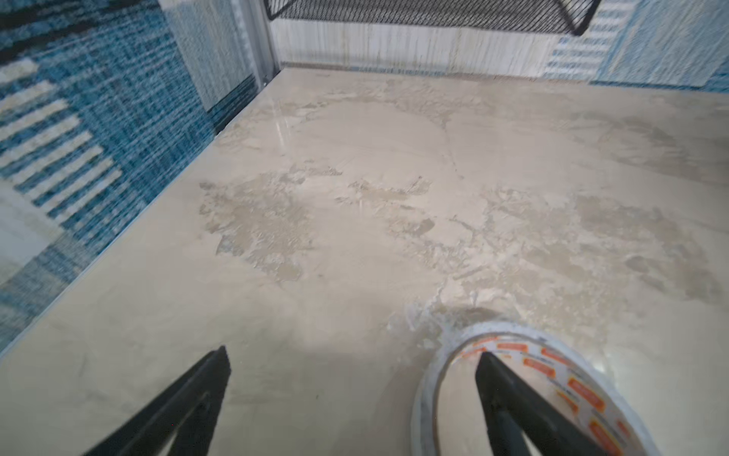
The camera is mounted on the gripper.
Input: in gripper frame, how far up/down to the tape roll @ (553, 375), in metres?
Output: Shift 0.029 m down.
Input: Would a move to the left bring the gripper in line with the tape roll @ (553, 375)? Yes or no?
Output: no
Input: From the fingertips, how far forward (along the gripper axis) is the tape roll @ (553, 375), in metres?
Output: 0.016 m ahead.
